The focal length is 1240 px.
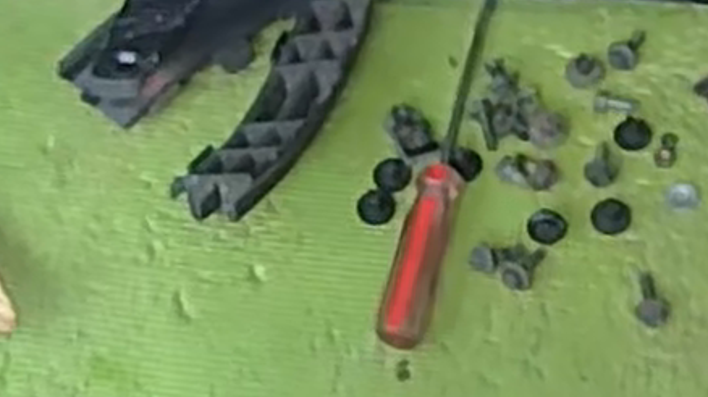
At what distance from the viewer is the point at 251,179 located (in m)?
0.581

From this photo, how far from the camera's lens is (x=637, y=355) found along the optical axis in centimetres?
56.9

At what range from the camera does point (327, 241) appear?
24.50 inches

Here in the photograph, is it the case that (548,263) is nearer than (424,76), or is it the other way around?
(548,263)

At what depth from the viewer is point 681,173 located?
60.7cm

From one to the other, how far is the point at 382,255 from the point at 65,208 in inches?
6.37

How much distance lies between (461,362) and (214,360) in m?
0.119

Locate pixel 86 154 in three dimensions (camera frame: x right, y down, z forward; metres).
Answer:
(-0.137, -0.023, 0.650)

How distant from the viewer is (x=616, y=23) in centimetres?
66.0

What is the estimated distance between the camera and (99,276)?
2.042 feet

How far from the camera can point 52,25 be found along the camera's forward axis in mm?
680

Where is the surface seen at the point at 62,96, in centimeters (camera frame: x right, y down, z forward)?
(-15.2, -5.4, 66.3)

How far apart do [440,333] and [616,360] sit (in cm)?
8.4

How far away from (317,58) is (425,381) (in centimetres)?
17.8

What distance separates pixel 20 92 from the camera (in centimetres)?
66.3

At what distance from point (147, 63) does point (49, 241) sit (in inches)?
3.99

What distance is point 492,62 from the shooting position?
0.651m

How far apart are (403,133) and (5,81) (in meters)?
0.211

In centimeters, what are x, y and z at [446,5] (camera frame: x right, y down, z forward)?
(5.2, -10.7, 68.5)
